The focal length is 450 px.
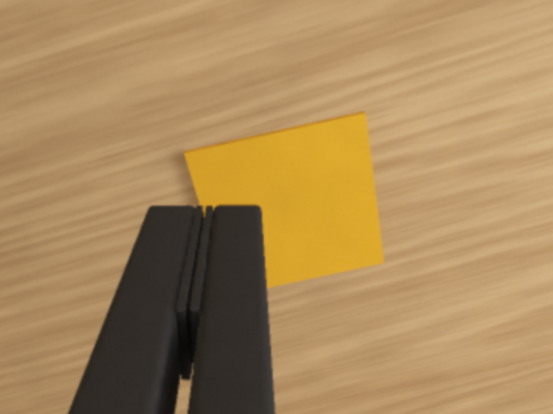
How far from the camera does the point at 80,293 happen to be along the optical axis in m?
0.17

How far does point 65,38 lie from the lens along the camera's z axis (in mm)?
123

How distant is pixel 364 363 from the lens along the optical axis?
0.20m

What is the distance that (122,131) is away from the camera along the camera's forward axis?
139mm

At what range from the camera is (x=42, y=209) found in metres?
0.15

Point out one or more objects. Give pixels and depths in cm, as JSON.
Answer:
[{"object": "tile", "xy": [300, 194], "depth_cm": 15.4}]

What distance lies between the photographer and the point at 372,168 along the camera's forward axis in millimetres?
152

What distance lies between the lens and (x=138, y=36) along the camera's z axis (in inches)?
4.93

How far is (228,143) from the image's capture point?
14.3cm
